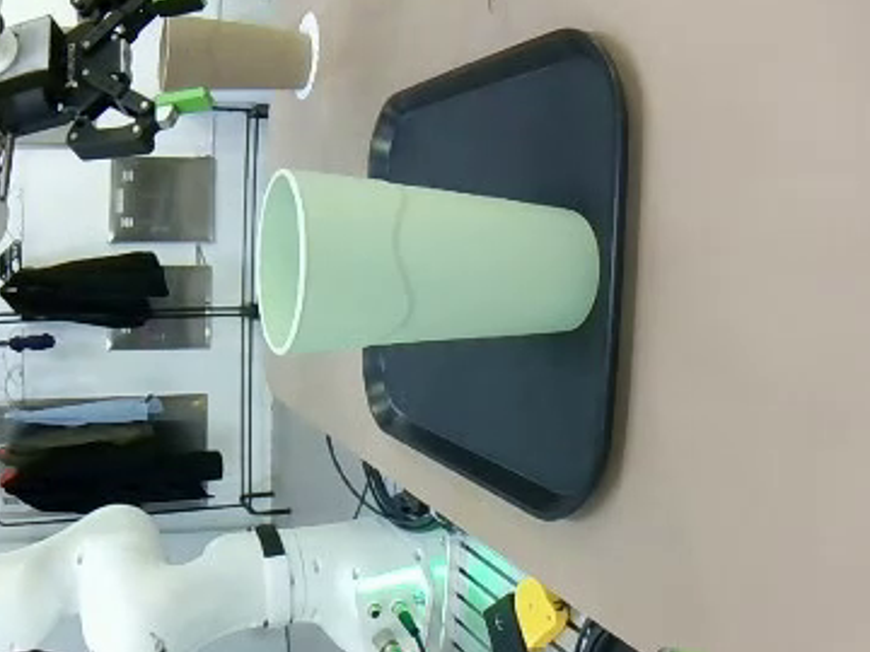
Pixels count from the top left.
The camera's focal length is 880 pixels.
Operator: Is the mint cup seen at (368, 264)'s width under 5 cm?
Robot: No.
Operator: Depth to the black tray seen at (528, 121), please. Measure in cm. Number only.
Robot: 48.2
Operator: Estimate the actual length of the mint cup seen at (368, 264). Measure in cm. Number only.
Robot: 17.4
